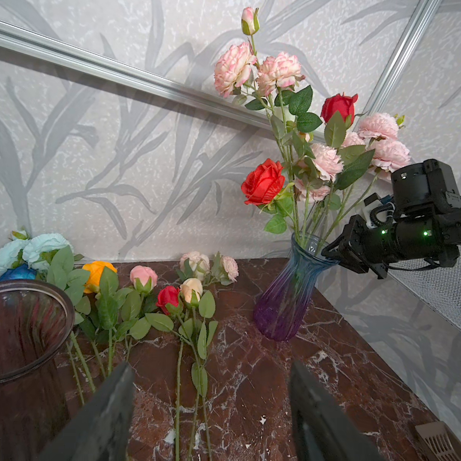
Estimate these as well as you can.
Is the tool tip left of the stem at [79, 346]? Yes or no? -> no
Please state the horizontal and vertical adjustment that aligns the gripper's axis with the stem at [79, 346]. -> 0.214 metres to the left, then 0.269 metres down.
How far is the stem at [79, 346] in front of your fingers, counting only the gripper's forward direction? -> Approximately 0.245 metres.
